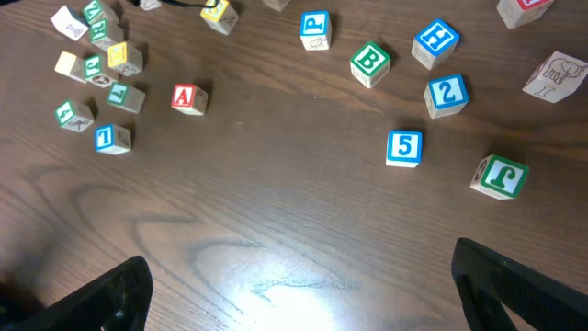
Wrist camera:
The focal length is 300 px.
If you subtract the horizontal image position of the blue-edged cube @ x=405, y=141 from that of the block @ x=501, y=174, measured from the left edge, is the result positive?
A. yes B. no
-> A.
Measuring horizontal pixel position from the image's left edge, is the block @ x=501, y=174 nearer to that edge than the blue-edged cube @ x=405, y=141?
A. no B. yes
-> A.
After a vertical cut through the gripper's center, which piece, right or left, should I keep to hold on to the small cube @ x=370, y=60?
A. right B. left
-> A.
